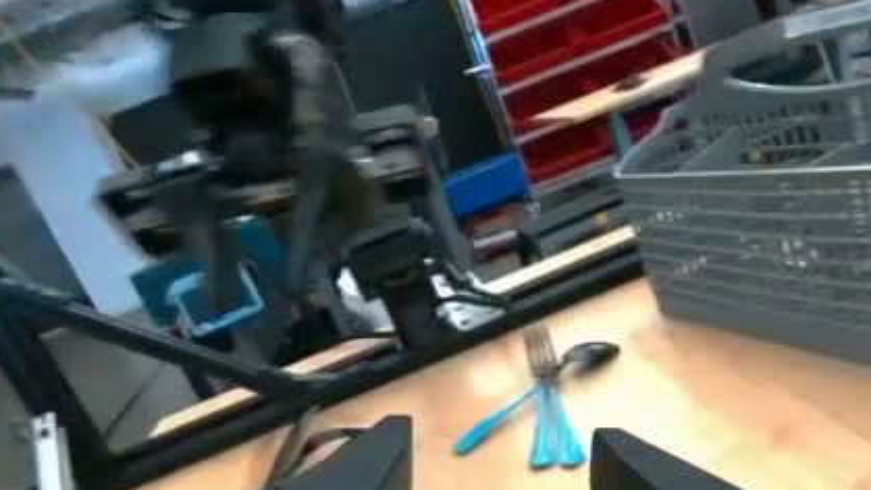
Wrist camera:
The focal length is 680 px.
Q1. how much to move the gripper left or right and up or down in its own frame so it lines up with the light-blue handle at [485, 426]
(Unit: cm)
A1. right 2 / down 20

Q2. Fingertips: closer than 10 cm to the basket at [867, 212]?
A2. No

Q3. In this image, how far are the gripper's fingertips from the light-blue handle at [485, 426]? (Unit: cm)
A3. 41

